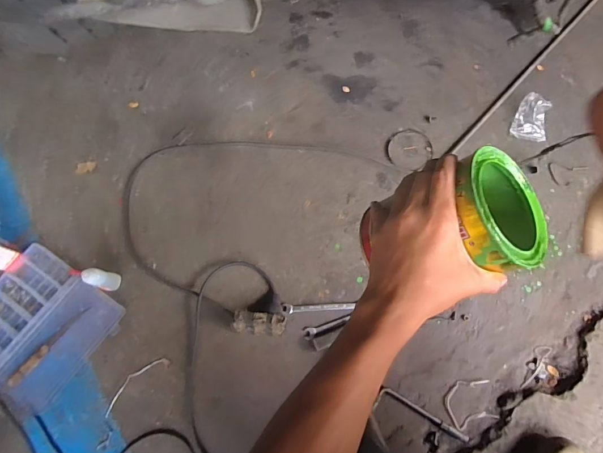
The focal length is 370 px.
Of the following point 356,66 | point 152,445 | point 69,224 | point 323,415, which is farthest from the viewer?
point 356,66

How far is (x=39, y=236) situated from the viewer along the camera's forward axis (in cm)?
72.6

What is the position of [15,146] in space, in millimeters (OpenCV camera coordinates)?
(-591, -166, 779)

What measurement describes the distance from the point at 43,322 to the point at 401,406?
649 mm

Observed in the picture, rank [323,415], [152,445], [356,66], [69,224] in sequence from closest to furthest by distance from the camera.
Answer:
[323,415] → [152,445] → [69,224] → [356,66]

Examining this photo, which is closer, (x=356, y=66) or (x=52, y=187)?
(x=52, y=187)

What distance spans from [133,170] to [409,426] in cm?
71.7

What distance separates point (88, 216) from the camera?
0.737m

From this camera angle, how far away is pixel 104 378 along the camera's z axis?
64.8cm

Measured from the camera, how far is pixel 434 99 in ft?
2.664

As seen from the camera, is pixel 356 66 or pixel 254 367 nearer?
pixel 254 367

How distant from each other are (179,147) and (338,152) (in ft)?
1.104

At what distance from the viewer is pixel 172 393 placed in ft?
2.135

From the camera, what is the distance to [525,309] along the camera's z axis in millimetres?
684

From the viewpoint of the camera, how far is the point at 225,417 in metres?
0.631

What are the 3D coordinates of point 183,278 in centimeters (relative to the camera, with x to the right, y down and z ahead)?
(-21.8, 9.6, 69.0)

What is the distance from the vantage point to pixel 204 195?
2.435 feet

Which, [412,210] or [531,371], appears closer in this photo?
[412,210]

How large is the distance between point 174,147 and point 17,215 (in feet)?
1.127

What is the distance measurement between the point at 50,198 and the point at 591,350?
1.065 metres

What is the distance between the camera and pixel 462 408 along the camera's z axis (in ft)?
2.068

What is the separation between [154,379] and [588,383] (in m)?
0.760

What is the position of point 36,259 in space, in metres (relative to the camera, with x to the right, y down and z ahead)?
(-0.489, 0.062, 0.697)
